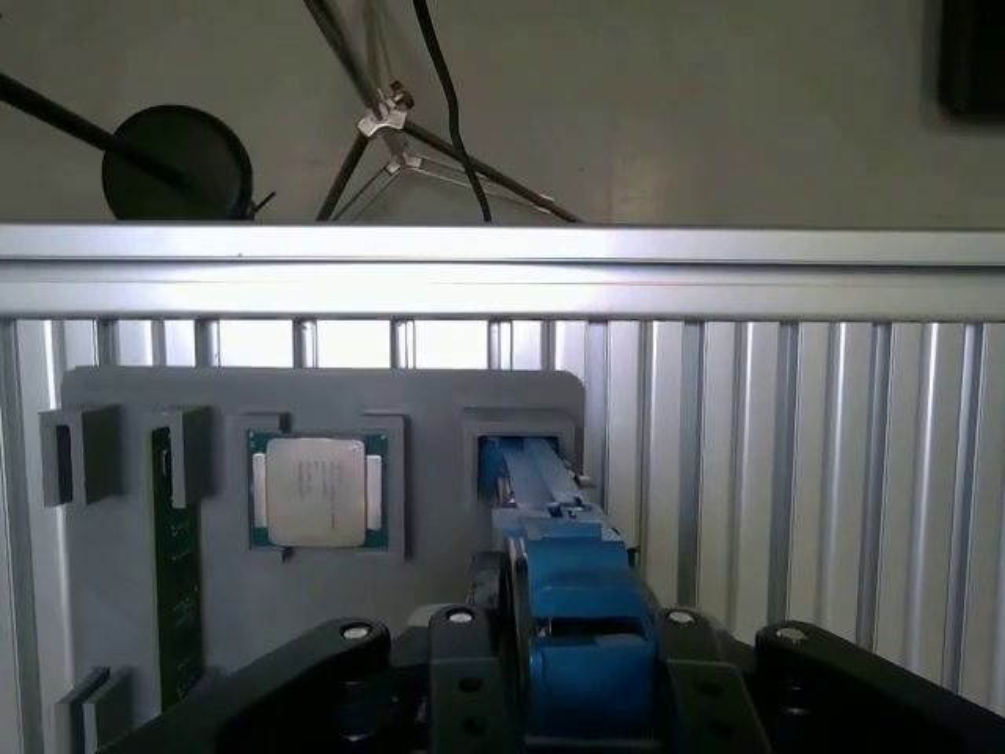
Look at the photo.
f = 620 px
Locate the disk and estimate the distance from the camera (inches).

(x=577, y=603), 4.4 inches

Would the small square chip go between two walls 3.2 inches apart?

yes

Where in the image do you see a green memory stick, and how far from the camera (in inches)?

(x=178, y=574), 9.3 inches

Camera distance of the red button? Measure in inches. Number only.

not in the image

